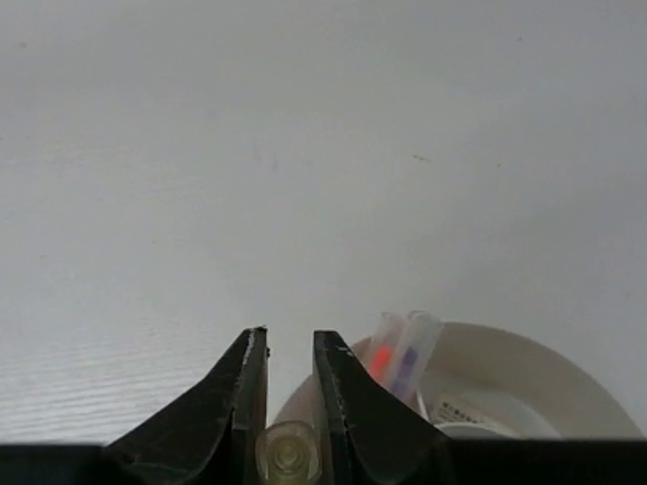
Q1. Next: the point at (620, 29) or the point at (178, 284), which is closer to the camera?
(a) the point at (620, 29)
(b) the point at (178, 284)
A1. b

Q2. From this vantage point, how far off is the point at (516, 351)?
(a) 0.51 m
(b) 1.05 m
(c) 0.25 m
(d) 0.12 m
A2. c

Q3. Tell me the distance between the camera and the point at (435, 95).
(a) 0.20 m
(b) 0.10 m
(c) 0.40 m
A3. c

Q4. Depth of the point at (252, 59) from the viewer?
(a) 0.20 m
(b) 0.42 m
A4. b

Q5. Quick check: how far is the point at (435, 95) from the point at (178, 284)?
(a) 0.20 m
(b) 0.39 m
A5. a

Q6. Checking: how far is the point at (24, 149) from my camera right now?
(a) 0.61 m
(b) 0.40 m
A6. b

Q7. Distance of the point at (517, 64) from the lens?
(a) 0.41 m
(b) 0.89 m
A7. a

Q8. How much is the distance from the point at (252, 59) to the point at (517, 64)?
(a) 0.09 m
(b) 0.17 m
(c) 0.32 m
(d) 0.05 m
A8. b

